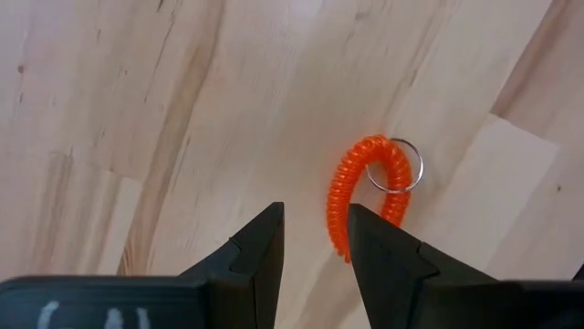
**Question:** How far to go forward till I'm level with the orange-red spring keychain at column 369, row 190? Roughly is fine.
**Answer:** Approximately 1 inch.

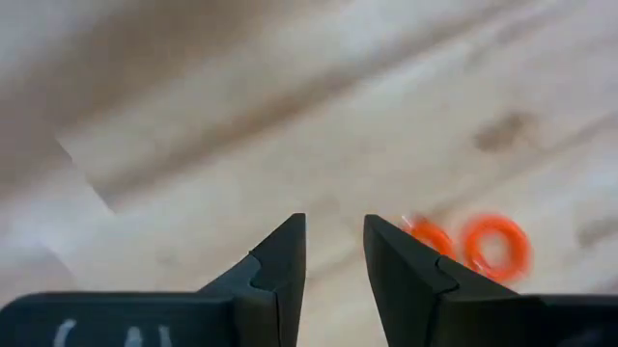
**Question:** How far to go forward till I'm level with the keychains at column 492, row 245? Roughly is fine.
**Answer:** Approximately 3 inches.

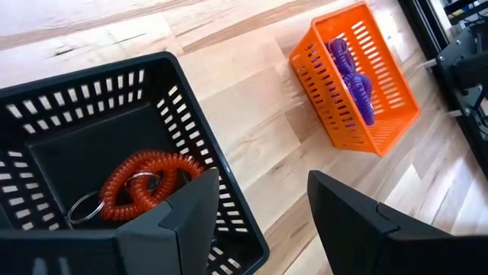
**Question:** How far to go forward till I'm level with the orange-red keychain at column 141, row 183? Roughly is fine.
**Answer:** Approximately 2 inches.

